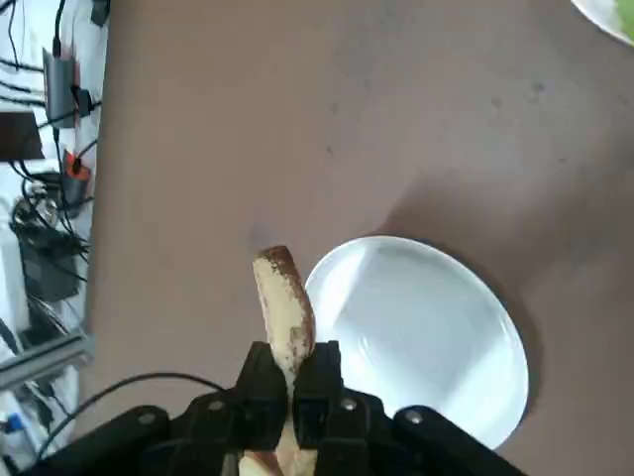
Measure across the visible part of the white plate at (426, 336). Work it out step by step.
Actual size ≈ 17.7 cm
Opposite edges: (316, 265), (524, 407)
Apparent size = √((524 - 316)² + (407 - 265)²) = 252 px
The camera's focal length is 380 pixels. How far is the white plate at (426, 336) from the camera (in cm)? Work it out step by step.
Depth = focal length × actual size / apparent size = 380 × 17.7 / 252 = 26.7 cm
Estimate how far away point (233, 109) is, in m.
0.358
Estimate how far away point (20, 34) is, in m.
0.581
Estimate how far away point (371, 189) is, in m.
0.293
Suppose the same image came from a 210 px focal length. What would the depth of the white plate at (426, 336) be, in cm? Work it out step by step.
Depth = focal length × actual size / apparent size = 210 × 17.7 / 252 = 14.8 cm
